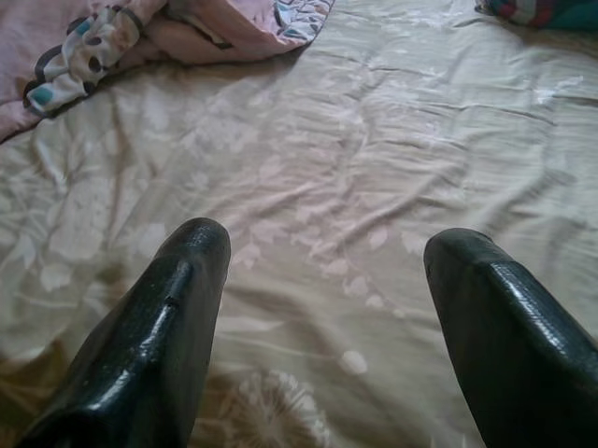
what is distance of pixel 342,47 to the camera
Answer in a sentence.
I'd say 27.1 inches.
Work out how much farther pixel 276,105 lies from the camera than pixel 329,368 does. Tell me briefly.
9.6 inches behind.
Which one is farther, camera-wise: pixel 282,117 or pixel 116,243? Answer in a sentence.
Pixel 282,117 is further away.
